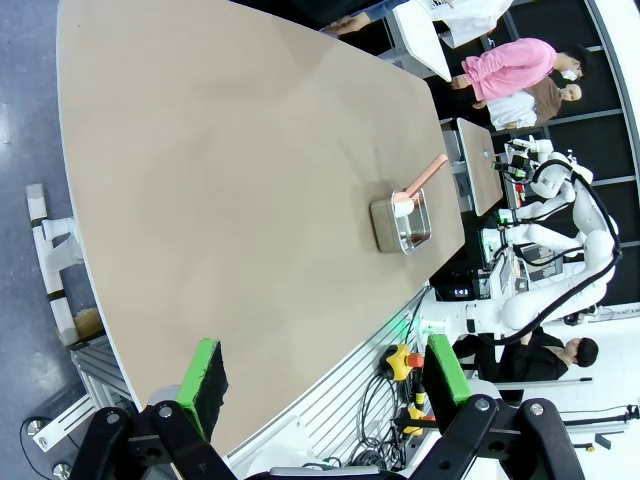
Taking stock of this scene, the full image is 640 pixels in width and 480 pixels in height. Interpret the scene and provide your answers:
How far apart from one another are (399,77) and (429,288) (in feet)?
2.431

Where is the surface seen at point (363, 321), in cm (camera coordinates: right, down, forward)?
(7.8, 13.5, 63.2)

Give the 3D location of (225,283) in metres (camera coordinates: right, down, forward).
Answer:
(-0.109, 0.044, 0.411)

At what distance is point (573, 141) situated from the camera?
3373 mm

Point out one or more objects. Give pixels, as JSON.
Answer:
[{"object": "small shiny steel rectangular pan", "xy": [402, 222]}]

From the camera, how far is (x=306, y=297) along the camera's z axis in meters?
0.522

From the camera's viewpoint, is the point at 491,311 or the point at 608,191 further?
the point at 608,191

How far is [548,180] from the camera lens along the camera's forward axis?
1.135 m

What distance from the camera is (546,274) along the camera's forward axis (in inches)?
115.25

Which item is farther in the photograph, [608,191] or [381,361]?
[608,191]

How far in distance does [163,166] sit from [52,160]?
1004mm

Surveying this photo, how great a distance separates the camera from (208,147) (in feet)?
1.356

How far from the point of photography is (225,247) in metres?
0.418

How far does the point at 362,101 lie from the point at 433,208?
1.333 feet

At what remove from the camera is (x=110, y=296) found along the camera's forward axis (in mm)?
300

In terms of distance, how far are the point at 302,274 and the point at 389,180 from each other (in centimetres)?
37.8

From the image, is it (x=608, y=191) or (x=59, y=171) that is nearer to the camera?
(x=59, y=171)

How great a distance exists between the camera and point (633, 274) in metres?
3.218
